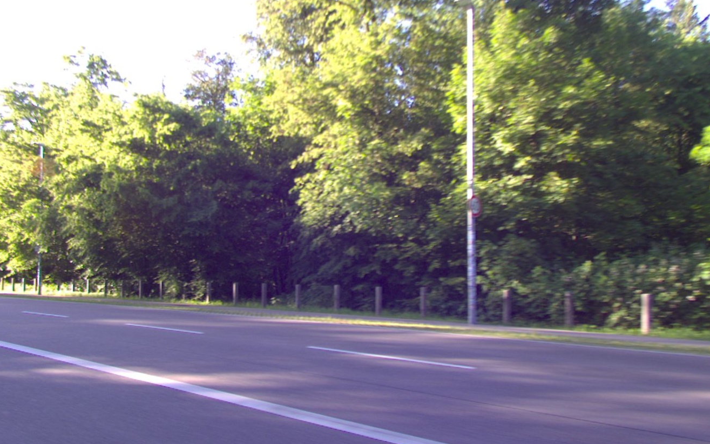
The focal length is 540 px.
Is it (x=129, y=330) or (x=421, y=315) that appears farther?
(x=421, y=315)

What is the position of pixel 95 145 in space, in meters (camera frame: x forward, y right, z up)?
(25.20, -12.52, 3.61)

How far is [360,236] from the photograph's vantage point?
2000 cm

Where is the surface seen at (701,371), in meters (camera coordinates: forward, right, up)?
(7.25, 4.43, -1.88)

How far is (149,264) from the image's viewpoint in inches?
1069

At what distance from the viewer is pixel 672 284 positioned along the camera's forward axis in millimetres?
13383

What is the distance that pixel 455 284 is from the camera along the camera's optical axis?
1615 cm

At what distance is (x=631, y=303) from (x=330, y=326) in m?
7.38

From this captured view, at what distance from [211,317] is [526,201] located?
29.7 ft

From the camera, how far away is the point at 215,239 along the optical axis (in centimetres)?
2150

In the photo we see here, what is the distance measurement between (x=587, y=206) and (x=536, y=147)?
2312 mm

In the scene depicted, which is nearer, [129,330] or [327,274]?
[129,330]

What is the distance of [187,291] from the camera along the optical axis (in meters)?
23.1

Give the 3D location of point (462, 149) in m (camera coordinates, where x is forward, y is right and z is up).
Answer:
(18.38, 3.53, 2.31)

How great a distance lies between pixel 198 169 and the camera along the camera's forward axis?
69.2ft

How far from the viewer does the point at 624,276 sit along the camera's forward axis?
13811 mm

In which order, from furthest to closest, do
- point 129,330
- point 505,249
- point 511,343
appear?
1. point 505,249
2. point 129,330
3. point 511,343

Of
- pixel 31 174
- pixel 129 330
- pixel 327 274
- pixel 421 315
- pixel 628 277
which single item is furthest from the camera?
pixel 31 174

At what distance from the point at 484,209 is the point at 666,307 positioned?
4835mm

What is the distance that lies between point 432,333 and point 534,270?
5.38m

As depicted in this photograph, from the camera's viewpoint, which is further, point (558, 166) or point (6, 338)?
point (558, 166)

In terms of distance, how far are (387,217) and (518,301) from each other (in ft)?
16.5

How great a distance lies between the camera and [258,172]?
24.7m
